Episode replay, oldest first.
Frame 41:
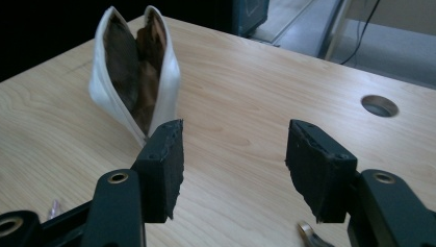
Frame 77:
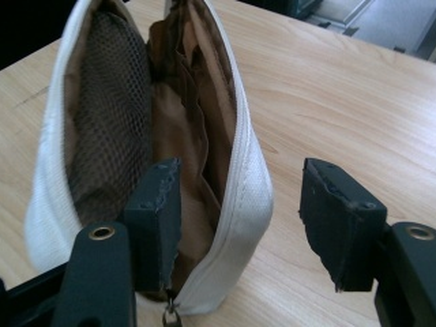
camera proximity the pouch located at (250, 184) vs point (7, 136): pouch located at (250, 184)
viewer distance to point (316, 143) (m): 0.239
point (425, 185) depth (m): 0.211
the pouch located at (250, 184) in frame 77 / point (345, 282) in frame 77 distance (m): 0.043
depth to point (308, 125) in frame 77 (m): 0.251
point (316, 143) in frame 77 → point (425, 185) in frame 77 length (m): 0.081
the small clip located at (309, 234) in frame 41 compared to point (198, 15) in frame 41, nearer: small clip located at (309, 234) in frame 41
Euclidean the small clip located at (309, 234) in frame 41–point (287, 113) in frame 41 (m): 0.165
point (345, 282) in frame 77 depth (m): 0.075
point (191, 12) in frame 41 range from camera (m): 1.326
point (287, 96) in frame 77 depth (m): 0.274
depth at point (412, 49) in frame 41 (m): 1.611
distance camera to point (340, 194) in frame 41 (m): 0.069
